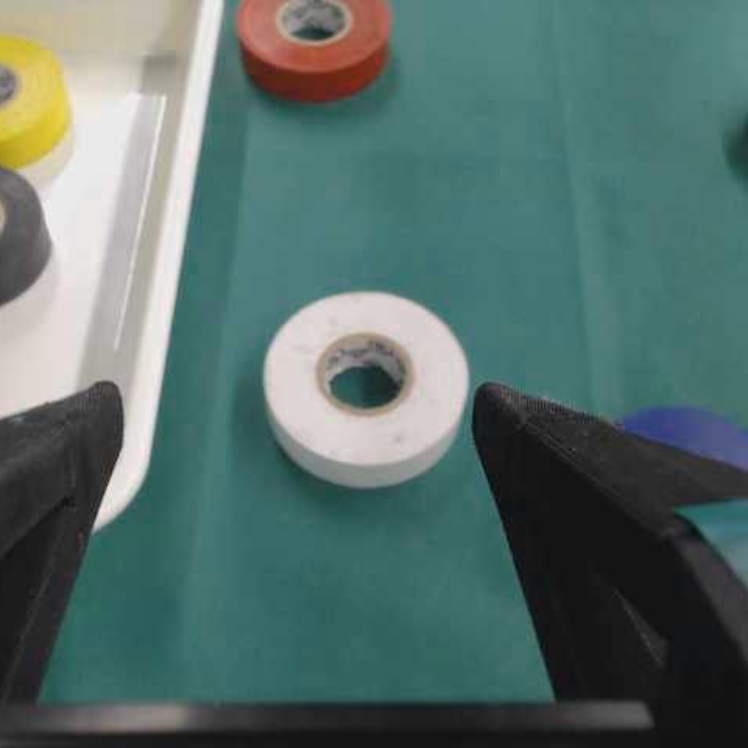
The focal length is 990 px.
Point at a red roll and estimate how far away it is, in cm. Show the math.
Location: (309, 50)
Edges: (242, 51), (388, 51)
Size in the image = 388 - 242 = 146 px
Real size: about 7.0 cm
Depth = focal length * real size / size in the image = 990 * 7.0 / 146 = 47.5 cm
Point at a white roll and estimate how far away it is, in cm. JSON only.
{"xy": [357, 448], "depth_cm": 35.6}
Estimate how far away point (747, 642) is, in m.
0.089
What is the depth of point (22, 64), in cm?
46.1
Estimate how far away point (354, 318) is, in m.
0.387
